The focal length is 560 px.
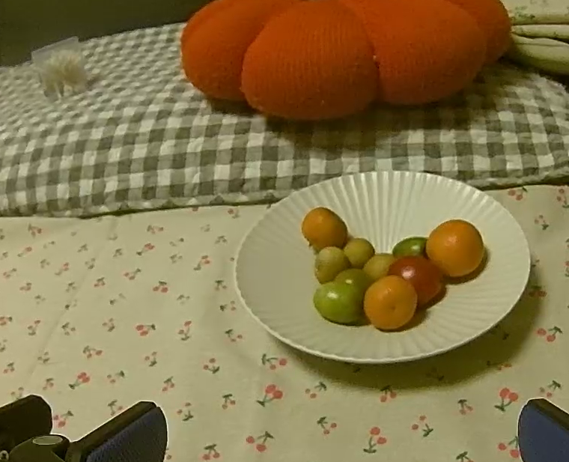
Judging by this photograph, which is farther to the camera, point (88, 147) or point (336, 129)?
point (88, 147)

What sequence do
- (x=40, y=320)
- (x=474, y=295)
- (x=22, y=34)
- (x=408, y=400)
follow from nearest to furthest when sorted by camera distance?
1. (x=408, y=400)
2. (x=474, y=295)
3. (x=40, y=320)
4. (x=22, y=34)

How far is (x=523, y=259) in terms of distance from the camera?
36.5 centimetres

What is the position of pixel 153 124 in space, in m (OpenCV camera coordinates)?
(-0.142, -0.115, 0.587)

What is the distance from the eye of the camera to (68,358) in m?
0.418

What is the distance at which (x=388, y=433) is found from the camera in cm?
31.7

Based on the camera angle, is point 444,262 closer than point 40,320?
Yes

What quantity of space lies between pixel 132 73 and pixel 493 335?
0.619m

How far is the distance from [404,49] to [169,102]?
0.274m

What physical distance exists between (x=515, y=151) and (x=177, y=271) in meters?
0.328

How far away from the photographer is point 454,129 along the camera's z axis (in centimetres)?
51.9

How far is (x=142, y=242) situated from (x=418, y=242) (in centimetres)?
26.6

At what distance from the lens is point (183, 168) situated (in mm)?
553

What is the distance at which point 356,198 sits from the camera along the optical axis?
0.474 meters

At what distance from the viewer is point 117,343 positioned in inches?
16.68

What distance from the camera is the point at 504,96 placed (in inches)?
21.93

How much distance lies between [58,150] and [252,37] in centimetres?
25.4

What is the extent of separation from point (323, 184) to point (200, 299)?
0.475 feet

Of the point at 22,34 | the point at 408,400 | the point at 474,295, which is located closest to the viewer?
the point at 408,400

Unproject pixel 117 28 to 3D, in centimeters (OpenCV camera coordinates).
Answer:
(-33.0, -39.5, 101.1)

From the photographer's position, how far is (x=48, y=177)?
1.919 feet

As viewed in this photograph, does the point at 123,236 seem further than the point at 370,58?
Yes

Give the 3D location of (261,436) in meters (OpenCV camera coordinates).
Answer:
(-0.016, 0.127, 0.332)
